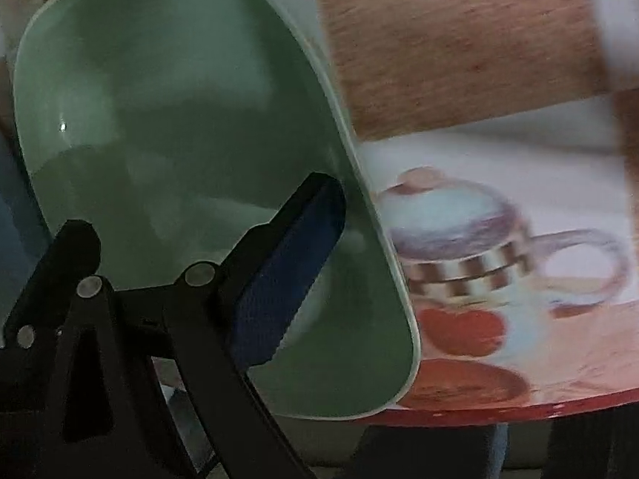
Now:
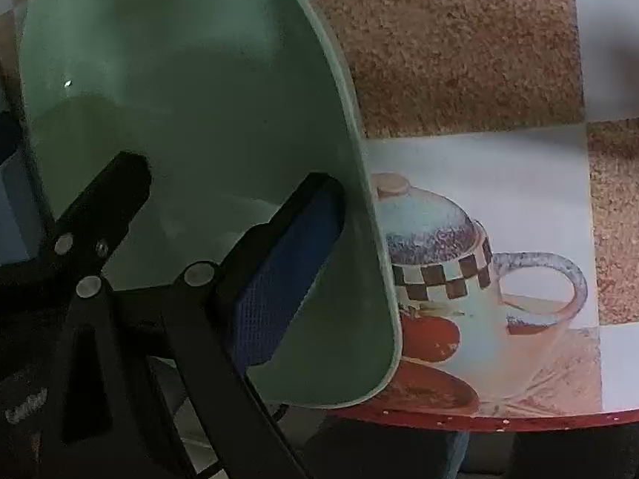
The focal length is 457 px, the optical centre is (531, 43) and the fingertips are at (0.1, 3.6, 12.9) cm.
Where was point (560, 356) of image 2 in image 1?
[608, 333]
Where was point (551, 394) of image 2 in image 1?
[602, 372]
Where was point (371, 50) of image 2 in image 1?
[390, 45]
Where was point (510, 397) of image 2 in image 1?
[562, 381]
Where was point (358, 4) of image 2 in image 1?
[373, 0]
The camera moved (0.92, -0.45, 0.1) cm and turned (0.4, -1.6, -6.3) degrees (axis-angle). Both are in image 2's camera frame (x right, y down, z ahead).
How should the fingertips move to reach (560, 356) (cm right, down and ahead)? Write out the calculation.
Match in image 1: (608, 333)
Lens distortion: too large to triangulate
Depth ≈ 12.9 cm
Right of the camera ≈ 1.0 cm
Down from the camera ≈ 10.7 cm
Offset = (right, down, depth) - fingertips = (1.0, 10.7, 12.9) - (0.1, 3.6, 12.9) = (0.9, 7.1, 0.0) cm
Would closing now pinch that exact spot? no
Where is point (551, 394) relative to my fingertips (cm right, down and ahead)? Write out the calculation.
Match in image 1: (602, 372)
Lens distortion: too large to triangulate
Depth ≈ 13.2 cm
Right of the camera ≈ 0.8 cm
Down from the camera ≈ 13.0 cm
Offset = (right, down, depth) - fingertips = (0.8, 13.0, 13.2) - (0.1, 3.6, 12.9) = (0.7, 9.4, 0.3) cm
Would closing now pinch that exact spot? no
